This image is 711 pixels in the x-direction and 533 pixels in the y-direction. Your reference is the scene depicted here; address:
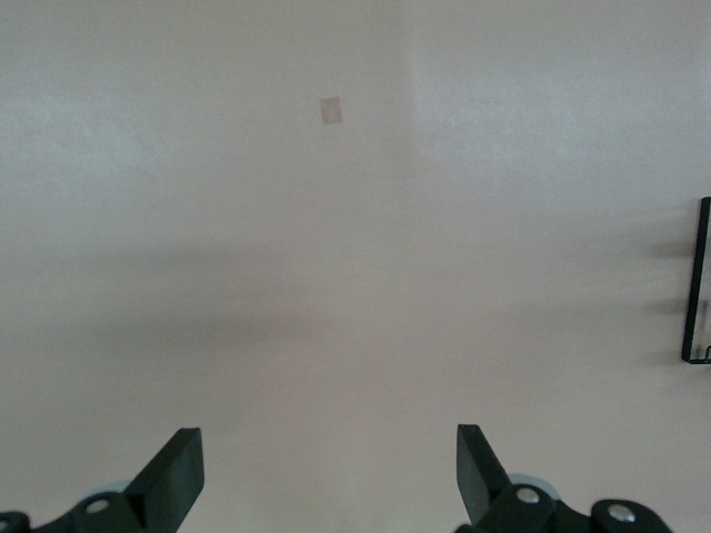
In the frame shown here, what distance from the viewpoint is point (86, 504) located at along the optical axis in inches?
4.05

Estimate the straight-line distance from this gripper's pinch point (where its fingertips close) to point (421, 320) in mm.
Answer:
420

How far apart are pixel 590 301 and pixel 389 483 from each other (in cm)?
38.2

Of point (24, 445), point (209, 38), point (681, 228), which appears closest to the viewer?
point (209, 38)

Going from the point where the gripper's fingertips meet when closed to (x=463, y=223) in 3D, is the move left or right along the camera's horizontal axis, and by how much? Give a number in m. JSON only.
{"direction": "right", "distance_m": 0.144}

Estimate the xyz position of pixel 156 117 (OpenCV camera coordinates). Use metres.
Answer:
(-0.244, -0.186, 0.515)

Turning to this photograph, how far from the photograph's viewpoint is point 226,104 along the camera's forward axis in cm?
51.4

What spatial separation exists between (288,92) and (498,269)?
1.125 ft

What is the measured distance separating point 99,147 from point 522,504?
23.15 inches

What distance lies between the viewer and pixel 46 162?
1.718 ft

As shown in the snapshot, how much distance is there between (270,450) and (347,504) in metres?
0.14

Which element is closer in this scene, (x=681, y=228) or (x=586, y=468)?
(x=681, y=228)

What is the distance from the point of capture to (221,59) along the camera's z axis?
19.80 inches

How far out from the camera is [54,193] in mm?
532

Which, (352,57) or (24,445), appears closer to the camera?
(352,57)

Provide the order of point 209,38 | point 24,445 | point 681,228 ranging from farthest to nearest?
point 24,445 > point 681,228 > point 209,38

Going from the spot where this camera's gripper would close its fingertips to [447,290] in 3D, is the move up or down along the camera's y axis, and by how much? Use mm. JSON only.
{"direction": "up", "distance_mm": 37}

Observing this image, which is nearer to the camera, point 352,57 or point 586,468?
point 352,57

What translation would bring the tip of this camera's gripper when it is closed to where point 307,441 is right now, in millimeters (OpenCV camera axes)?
(-63, 179, 444)

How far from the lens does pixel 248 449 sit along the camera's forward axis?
61.0cm

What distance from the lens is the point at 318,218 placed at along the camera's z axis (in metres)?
0.54

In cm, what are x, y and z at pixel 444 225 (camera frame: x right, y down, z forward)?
(10.9, -5.8, 54.8)

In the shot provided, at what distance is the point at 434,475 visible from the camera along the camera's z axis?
0.62 metres

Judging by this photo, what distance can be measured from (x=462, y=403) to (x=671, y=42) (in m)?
0.52

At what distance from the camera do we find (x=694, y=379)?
0.60 meters

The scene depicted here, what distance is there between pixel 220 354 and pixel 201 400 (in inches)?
2.91

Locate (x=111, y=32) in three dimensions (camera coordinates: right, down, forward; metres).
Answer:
(-0.287, -0.277, 0.495)
